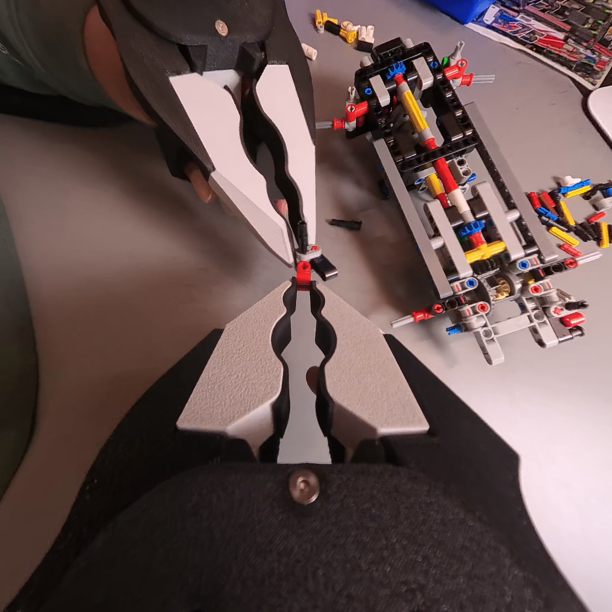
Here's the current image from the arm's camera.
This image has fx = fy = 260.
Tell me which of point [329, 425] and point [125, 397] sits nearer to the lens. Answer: Point [329, 425].
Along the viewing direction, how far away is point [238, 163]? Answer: 5.1in.
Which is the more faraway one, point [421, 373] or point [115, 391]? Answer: Point [115, 391].
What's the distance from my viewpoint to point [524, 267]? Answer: 6.1in.
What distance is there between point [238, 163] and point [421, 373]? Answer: 4.9in.
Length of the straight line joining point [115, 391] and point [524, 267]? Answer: 10.7in.
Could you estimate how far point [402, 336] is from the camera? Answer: 7.4in.
